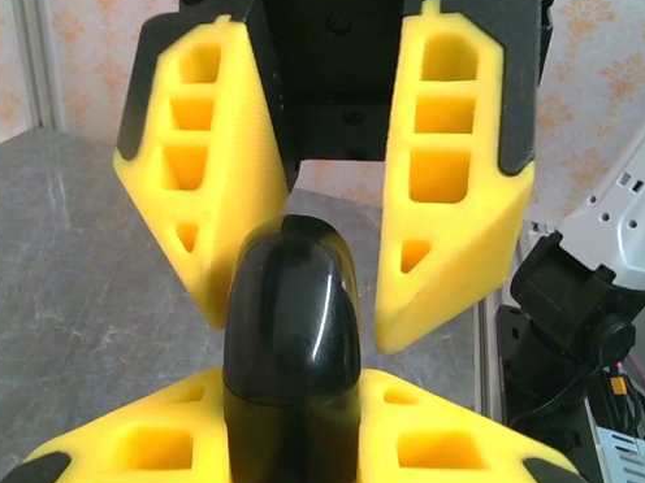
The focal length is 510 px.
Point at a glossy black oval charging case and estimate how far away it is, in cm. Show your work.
Position in the image: (291, 378)
Endpoints: (224, 364), (360, 364)
Size in pixels = 360 - 224 = 136 px
Actual size ~ 1.9 cm
Depth = focal length * actual size / size in pixels = 510 * 1.9 / 136 = 7.1 cm
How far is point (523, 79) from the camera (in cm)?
9.1
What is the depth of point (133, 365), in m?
0.444
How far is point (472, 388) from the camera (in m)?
0.460
